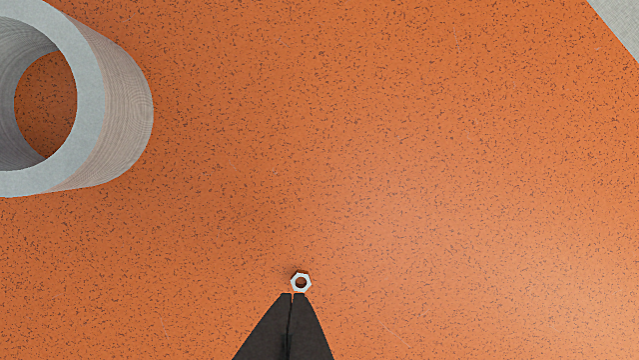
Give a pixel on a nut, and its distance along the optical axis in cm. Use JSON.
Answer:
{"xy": [301, 286], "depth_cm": 21.1}

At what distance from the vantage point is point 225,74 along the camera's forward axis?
20.1 cm

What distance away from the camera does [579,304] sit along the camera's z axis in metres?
0.223

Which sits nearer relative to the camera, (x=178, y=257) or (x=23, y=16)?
(x=23, y=16)

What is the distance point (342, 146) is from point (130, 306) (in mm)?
185

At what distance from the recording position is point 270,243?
21.1cm

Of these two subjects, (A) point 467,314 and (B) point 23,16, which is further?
(A) point 467,314

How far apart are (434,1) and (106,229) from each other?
26.8cm

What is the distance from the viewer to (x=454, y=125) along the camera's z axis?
0.209 m

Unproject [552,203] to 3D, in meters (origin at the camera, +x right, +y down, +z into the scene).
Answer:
(0.165, 0.017, 0.216)

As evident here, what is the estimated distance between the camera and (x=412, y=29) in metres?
0.202

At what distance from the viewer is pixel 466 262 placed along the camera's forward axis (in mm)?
217

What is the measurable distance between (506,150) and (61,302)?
1.068ft

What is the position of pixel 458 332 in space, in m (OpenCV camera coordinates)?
(0.101, 0.111, 0.221)

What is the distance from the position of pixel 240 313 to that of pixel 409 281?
123mm

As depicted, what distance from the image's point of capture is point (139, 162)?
204 millimetres

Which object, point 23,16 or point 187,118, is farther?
point 187,118

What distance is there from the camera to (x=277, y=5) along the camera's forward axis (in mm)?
198
